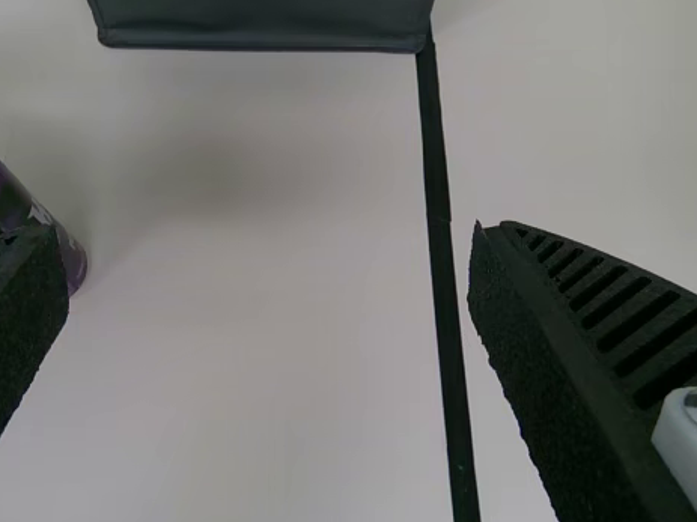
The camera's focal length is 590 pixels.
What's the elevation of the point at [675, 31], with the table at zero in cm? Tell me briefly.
Measured up from the table, the point at [675, 31] is at 0 cm.
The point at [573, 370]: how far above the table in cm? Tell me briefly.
Relative to the table, the height of the point at [573, 370] is 36 cm.
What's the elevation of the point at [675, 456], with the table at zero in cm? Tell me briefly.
The point at [675, 456] is 37 cm above the table.
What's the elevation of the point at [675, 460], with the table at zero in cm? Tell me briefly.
Measured up from the table, the point at [675, 460] is at 37 cm.
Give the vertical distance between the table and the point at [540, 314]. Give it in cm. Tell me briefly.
Measured up from the table, the point at [540, 314] is at 35 cm.
